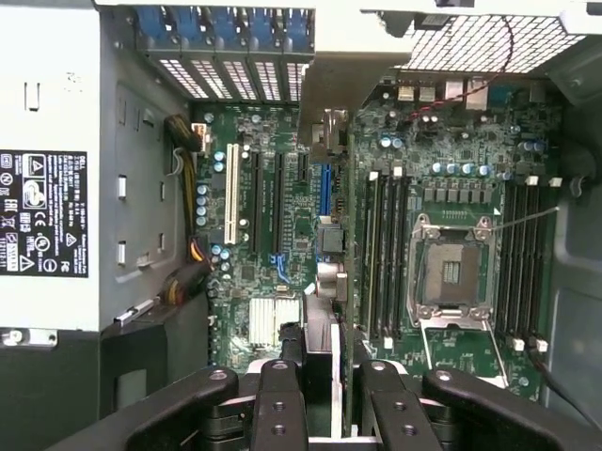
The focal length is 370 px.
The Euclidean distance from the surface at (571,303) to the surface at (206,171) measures 33 centimeters.
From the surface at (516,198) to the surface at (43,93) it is 35 centimeters.
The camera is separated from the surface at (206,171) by 33 centimeters.
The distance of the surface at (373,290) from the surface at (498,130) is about 18 centimeters.
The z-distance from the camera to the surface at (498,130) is 33 centimeters.
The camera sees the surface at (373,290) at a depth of 33 centimeters.
